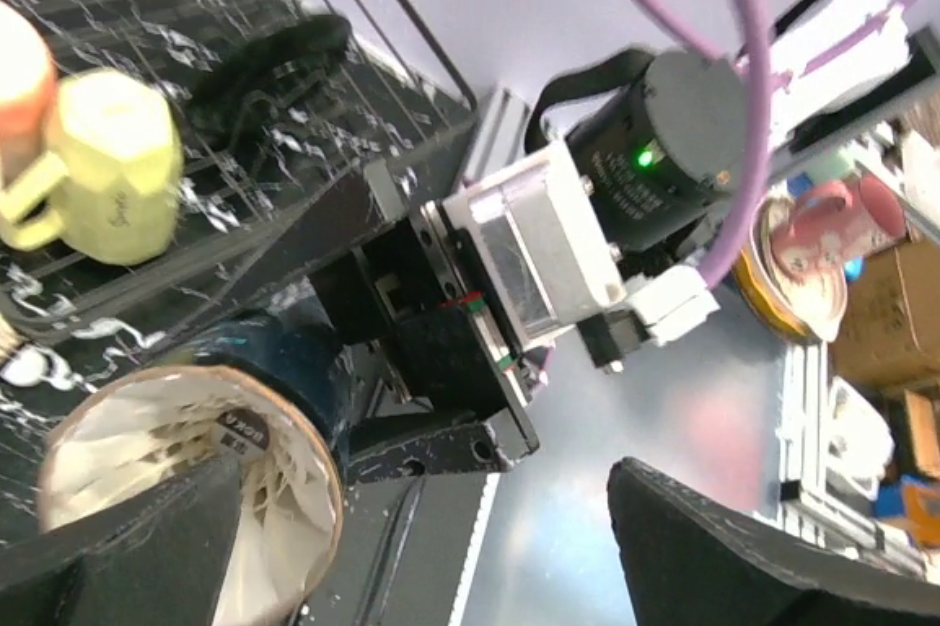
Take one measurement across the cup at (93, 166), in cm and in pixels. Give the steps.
Actual size ~ 12.4 cm
Edge pixels: (80, 251), (109, 69)
Apparent size = sqrt((109 - 80)**2 + (251 - 69)**2) = 184 px
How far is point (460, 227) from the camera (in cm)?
21.7
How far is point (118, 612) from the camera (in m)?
0.091
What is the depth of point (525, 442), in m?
0.224
